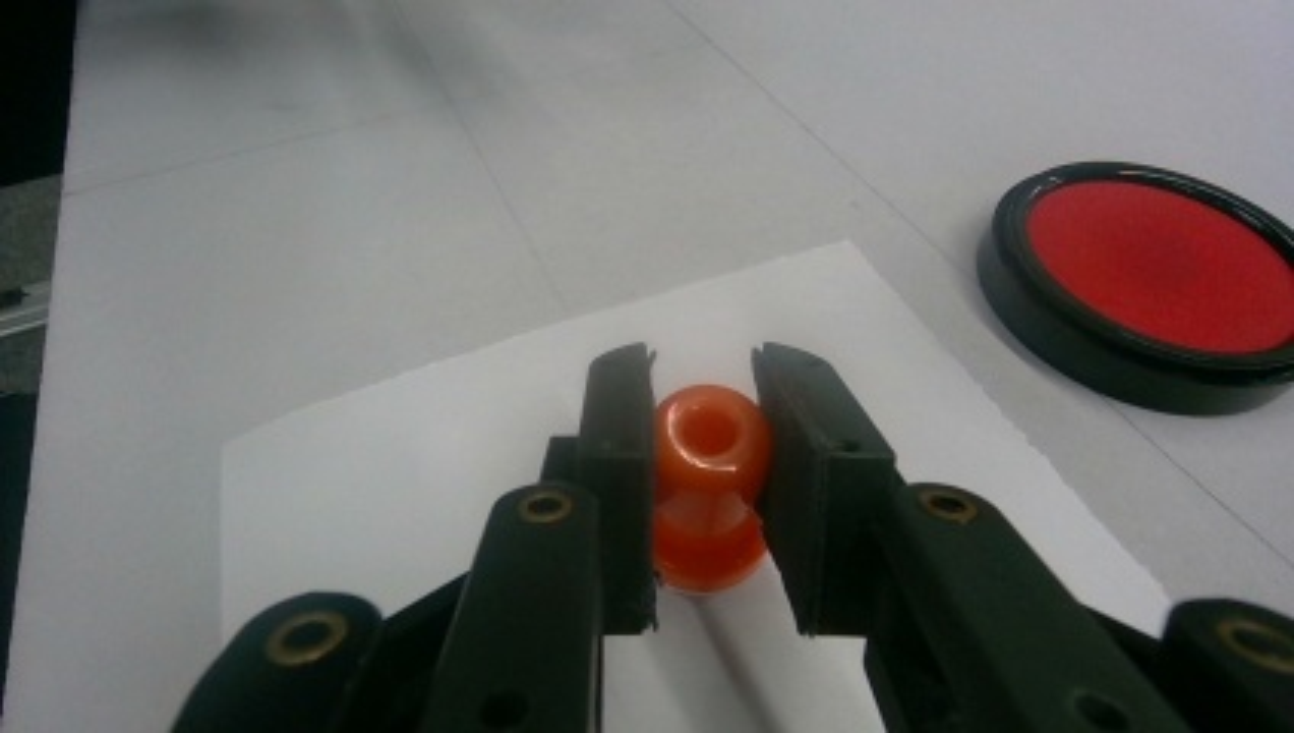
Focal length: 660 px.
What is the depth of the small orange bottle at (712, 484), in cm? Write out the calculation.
Physical span ≈ 3.1 cm
Endpoints: (709, 591), (715, 387)
Span in pixels = √((715 − 709)² + (591 − 387)²) = 204 px
Distance from the camera = focal length × physical span ÷ span in pixels = 660 × 3.1 ÷ 204 = 10.0 cm
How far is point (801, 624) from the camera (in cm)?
8.0
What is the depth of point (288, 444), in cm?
13.0
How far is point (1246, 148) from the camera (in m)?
0.191
